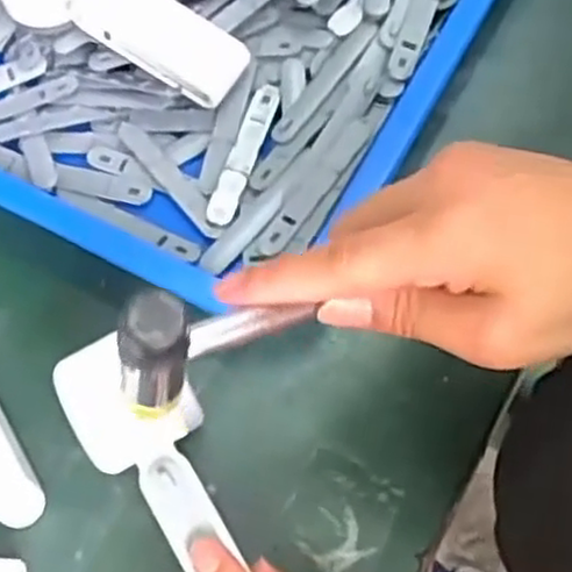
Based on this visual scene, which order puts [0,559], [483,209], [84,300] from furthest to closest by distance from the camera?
[84,300]
[0,559]
[483,209]

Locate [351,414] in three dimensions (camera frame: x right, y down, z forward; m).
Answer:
(0.032, 0.064, 0.415)

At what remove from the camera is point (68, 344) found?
43.1cm

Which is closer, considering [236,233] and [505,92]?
[236,233]

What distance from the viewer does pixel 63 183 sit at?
1.540 ft

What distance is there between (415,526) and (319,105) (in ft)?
0.76

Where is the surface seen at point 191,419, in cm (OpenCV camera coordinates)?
(-4.4, 6.1, 38.0)

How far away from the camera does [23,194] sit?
431 mm

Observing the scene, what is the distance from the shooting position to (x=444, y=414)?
411 mm

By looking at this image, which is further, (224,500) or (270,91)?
(270,91)

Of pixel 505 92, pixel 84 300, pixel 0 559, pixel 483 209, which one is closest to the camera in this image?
pixel 483 209

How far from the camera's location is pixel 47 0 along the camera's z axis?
1.569ft

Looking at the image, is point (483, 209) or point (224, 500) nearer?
point (483, 209)

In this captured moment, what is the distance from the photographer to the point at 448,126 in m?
0.49

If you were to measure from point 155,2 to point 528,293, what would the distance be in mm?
296

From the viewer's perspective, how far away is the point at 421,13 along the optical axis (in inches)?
18.79

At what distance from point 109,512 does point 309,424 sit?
106 millimetres

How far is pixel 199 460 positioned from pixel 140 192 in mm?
158

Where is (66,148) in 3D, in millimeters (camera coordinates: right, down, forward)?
(-132, -83, 479)

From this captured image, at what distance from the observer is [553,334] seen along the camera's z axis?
0.28 m

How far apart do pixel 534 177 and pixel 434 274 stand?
0.05m

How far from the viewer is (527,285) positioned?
280 mm

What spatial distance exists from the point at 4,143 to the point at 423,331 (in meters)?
0.30
